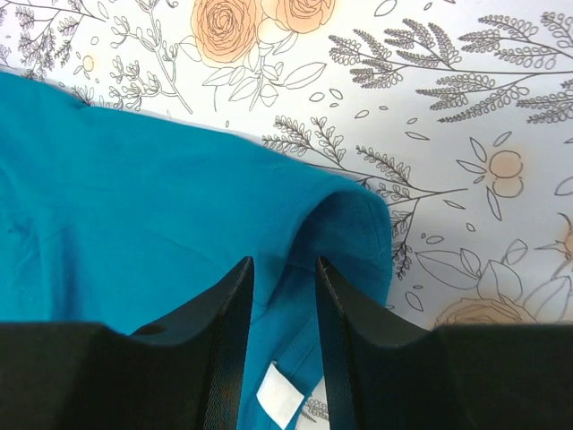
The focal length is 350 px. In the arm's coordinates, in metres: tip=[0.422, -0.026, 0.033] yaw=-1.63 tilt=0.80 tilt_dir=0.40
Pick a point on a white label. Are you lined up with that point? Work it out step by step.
White label: pixel (279, 398)
Going straight down, the gripper lands at: (296, 255)
Error right in the image ≈ -0.009 m
Error up in the image ≈ -0.077 m
Image right, in the arm's axes = (cos(yaw), sin(yaw)) = (cos(-1.63), sin(-1.63)) = (-0.059, -0.998)
Image up, in the arm's axes = (-sin(yaw), cos(yaw)) = (0.998, -0.059)
Move = error right * image right + error up * image up = -0.009 * (-0.059, -0.998) + (-0.077) * (0.998, -0.059) = (-0.076, 0.014) m
Target = tip + move = (0.422, -0.026) + (-0.076, 0.014) = (0.346, -0.012) m
Distance to move = sqrt((-0.076)^2 + 0.014^2) = 0.077 m
Lined up (within 0.02 m)? 0.077 >= 0.02, so no
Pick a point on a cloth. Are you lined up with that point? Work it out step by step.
Cloth: pixel (130, 210)
Going straight down, the gripper lands at: (296, 255)
Error right in the image ≈ -0.106 m
Error up in the image ≈ 0.015 m
Image right, in the arm's axes = (cos(yaw), sin(yaw)) = (cos(-1.63), sin(-1.63)) = (-0.059, -0.998)
Image up, in the arm's axes = (-sin(yaw), cos(yaw)) = (0.998, -0.059)
Move = error right * image right + error up * image up = -0.106 * (-0.059, -0.998) + 0.015 * (0.998, -0.059) = (0.021, 0.105) m
Target = tip + move = (0.422, -0.026) + (0.021, 0.105) = (0.443, 0.079) m
Distance to move = sqrt(0.021^2 + 0.105^2) = 0.107 m
Lined up (within 0.02 m)? 0.107 >= 0.02, so no
